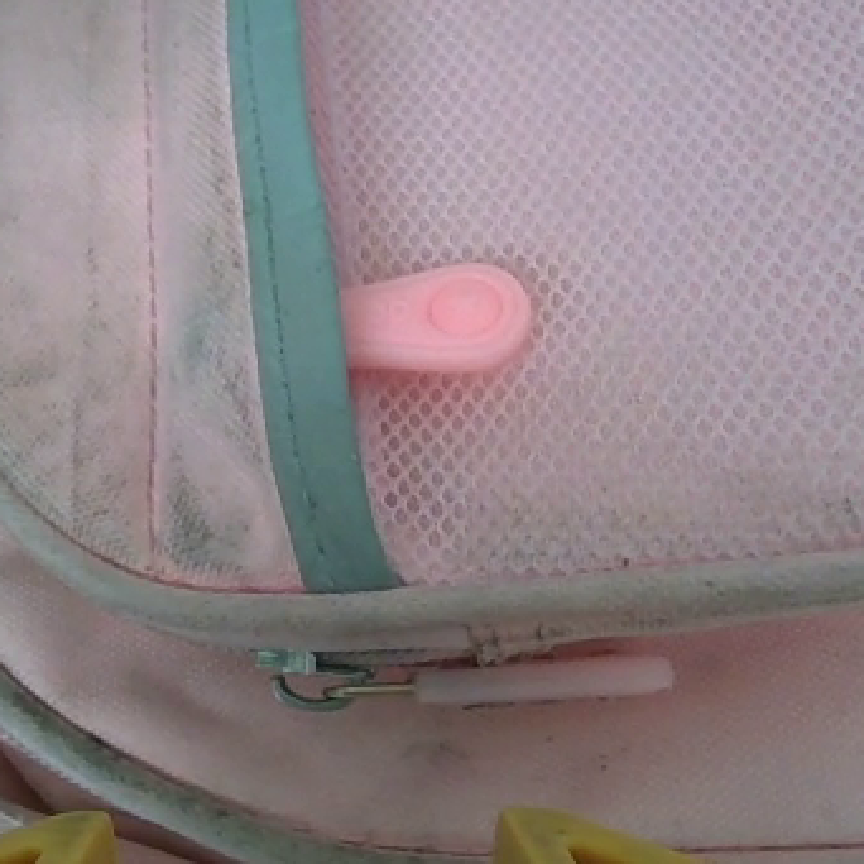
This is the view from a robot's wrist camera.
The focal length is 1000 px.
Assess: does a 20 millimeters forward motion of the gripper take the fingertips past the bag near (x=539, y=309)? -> Nope
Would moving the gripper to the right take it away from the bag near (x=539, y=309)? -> Nope
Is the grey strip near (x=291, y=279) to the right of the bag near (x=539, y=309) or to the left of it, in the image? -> left
